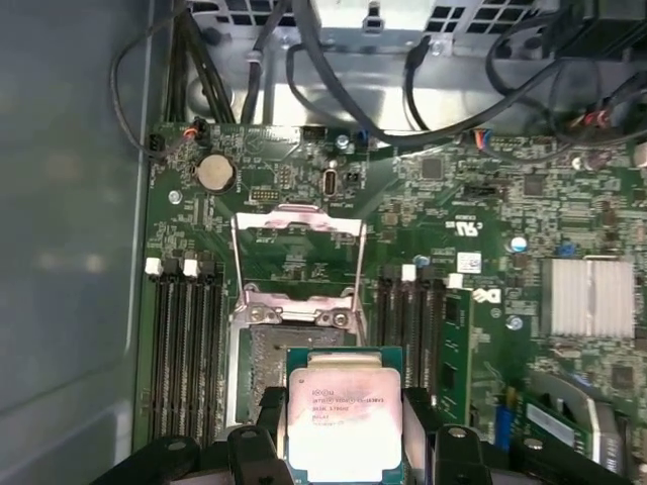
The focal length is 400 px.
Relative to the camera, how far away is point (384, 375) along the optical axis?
15.5cm

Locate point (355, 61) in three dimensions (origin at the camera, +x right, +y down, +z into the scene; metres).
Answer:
(0.021, -0.115, 0.247)

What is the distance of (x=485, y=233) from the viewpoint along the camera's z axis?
0.23 meters

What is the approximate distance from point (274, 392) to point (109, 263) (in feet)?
0.37

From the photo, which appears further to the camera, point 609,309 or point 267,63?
point 267,63

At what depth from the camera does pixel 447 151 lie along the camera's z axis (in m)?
0.23

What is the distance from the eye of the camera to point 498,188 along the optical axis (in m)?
0.23

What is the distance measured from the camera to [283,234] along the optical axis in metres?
0.23

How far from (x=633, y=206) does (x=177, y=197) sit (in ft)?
0.85

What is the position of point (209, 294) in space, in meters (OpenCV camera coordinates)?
(-0.062, 0.027, 0.224)

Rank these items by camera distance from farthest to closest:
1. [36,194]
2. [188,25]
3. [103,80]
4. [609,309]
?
[188,25], [609,309], [103,80], [36,194]

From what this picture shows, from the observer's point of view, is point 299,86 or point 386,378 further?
point 299,86

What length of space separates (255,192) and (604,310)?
20.0 centimetres

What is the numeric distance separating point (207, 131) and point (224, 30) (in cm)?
7.1

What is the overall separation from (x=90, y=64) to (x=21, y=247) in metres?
0.09

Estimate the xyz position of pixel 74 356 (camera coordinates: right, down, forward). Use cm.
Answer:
(-10.8, 4.8, 17.3)

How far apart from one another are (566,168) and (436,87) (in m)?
0.09

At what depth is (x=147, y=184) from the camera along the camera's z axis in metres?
0.23

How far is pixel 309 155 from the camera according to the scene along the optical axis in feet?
0.76

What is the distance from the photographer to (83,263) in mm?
177

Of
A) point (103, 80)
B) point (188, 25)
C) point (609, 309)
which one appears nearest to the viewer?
point (103, 80)

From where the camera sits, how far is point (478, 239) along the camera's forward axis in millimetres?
226

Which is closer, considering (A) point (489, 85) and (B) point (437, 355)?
(B) point (437, 355)
